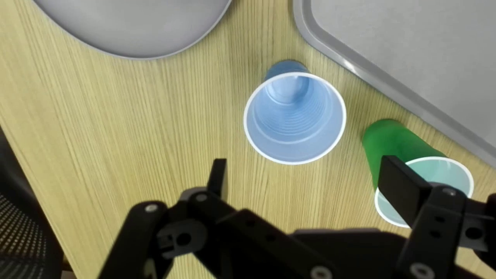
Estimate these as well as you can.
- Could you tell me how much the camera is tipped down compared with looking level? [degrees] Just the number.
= 60
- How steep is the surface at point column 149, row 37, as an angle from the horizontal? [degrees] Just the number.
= 11
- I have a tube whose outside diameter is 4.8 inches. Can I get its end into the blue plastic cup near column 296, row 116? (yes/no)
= No
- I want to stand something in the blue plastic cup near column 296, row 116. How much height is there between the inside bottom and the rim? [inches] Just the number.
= 4.7
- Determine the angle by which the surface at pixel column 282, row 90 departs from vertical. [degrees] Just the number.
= 85
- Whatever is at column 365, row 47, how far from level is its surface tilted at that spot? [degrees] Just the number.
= 0
